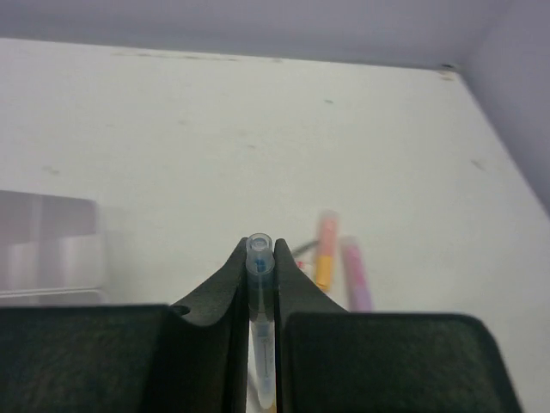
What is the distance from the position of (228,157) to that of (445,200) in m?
0.364

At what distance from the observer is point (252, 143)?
516 mm

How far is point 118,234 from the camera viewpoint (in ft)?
1.303

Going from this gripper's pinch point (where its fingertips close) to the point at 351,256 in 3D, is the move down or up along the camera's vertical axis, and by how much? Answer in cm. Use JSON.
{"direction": "down", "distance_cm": 4.1}

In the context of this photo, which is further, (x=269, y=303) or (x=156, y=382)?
(x=269, y=303)

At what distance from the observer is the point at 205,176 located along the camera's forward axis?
46.7 cm

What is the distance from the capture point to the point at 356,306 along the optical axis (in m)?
0.427

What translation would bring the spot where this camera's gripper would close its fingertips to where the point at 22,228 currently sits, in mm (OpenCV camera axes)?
(-227, -7, 155)

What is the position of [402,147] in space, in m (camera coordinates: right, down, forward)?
(0.218, -0.109, 0.594)

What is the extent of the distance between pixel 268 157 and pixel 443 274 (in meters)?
0.309

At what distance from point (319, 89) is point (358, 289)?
1.221 feet

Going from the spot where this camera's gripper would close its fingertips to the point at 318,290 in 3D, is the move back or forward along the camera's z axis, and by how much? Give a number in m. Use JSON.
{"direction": "back", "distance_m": 0.056}

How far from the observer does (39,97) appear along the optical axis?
465mm

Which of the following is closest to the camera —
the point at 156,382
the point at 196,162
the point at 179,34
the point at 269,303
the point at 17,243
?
the point at 156,382

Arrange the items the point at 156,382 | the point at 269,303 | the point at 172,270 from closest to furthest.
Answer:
the point at 156,382 → the point at 269,303 → the point at 172,270

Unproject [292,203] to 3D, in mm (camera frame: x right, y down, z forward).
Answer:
(18, -8, 480)

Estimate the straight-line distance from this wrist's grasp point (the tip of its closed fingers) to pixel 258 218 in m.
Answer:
0.308

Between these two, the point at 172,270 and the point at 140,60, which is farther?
the point at 140,60

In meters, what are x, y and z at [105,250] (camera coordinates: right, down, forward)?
(-0.199, 0.047, 0.378)

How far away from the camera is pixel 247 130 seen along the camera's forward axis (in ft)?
1.731

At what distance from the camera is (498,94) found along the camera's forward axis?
0.747 meters

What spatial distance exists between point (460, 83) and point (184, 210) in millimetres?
675

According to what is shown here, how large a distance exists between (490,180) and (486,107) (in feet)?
0.734

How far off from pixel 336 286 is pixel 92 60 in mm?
505

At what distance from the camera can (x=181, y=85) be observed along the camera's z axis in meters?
0.541

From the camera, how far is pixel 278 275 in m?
0.105

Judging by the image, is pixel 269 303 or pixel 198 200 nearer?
pixel 269 303
